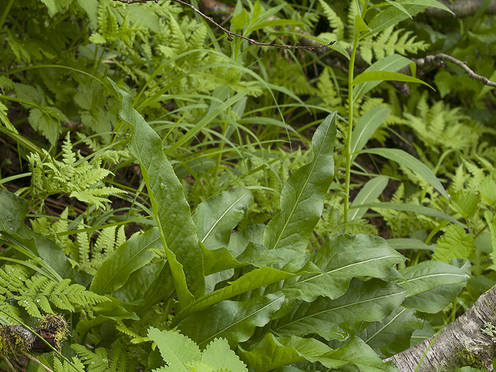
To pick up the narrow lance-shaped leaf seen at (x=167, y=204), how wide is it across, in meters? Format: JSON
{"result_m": 0.05}
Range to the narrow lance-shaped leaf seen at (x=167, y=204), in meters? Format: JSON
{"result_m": 0.83}
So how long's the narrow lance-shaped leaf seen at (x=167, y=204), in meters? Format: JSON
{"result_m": 0.33}
